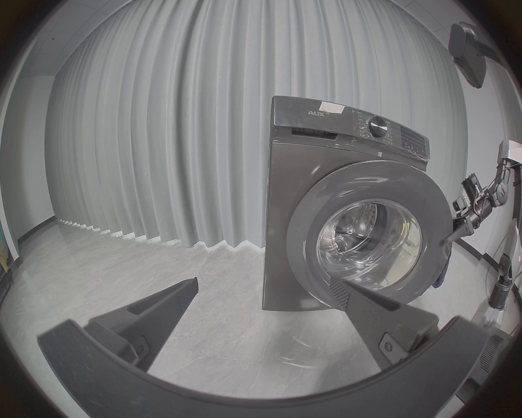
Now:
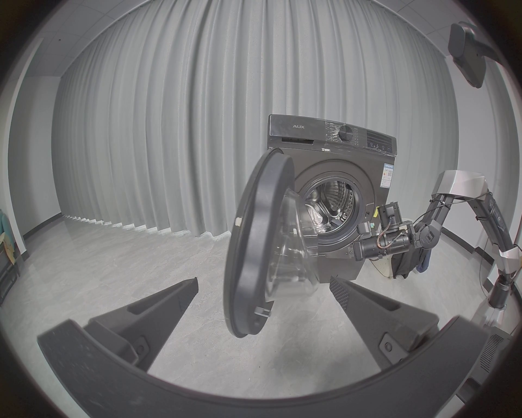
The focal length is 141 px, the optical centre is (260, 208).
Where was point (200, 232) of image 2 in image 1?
[193, 242]
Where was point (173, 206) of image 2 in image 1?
[161, 214]
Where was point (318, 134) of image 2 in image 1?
[343, 126]
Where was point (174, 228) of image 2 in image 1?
[164, 237]
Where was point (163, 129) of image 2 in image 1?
[149, 126]
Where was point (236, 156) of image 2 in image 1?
[231, 156]
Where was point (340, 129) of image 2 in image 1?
[371, 121]
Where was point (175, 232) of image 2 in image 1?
[165, 242]
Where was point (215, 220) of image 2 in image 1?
[208, 227]
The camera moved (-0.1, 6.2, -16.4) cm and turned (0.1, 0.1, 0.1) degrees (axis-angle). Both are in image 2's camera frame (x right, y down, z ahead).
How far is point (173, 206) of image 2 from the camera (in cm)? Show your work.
In image 1: (161, 214)
Lens distortion: too large to triangulate
Depth ≈ 112.9 cm
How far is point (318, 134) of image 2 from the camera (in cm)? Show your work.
In image 1: (343, 126)
Lens distortion: too large to triangulate
Depth ≈ 46.3 cm
